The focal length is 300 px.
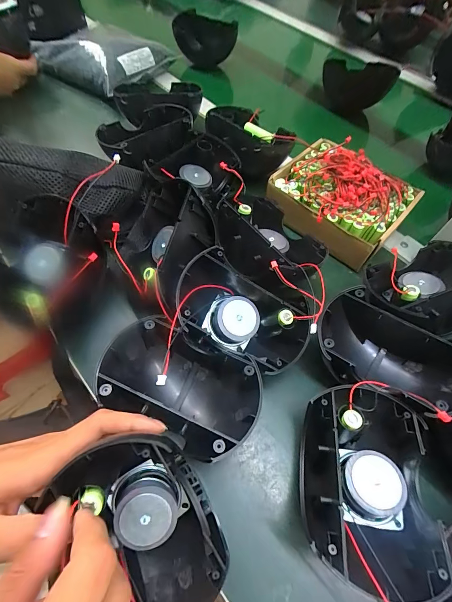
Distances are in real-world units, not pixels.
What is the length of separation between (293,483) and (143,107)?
1.708 feet

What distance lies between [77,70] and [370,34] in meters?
0.636

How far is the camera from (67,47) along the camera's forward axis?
0.589m

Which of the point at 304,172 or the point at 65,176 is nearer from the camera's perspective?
the point at 65,176

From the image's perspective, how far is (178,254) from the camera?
1.045ft

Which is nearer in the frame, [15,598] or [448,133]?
[15,598]

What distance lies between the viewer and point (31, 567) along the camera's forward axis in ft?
0.472

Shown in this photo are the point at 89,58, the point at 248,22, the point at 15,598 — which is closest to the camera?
the point at 15,598

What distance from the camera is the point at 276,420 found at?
0.299 metres

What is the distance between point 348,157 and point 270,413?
32.4 cm

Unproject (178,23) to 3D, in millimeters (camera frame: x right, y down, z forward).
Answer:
(-99, -584, 640)

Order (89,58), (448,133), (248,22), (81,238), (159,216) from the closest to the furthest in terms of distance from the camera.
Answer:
1. (81,238)
2. (159,216)
3. (448,133)
4. (89,58)
5. (248,22)

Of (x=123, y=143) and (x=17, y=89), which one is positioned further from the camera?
(x=17, y=89)

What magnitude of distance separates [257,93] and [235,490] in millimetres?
1013

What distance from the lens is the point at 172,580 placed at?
0.761 ft

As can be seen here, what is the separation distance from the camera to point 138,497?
0.214 m

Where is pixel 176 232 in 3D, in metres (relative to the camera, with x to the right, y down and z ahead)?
(-0.050, -0.069, 0.308)

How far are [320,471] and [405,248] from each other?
1.039 ft

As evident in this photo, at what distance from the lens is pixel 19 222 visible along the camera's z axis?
323 mm

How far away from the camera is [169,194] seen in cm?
33.7

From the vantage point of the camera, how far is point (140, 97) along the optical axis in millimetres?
457

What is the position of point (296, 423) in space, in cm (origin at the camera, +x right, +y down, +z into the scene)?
(7.1, 12.2, 30.5)

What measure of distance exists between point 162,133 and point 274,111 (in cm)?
79.0
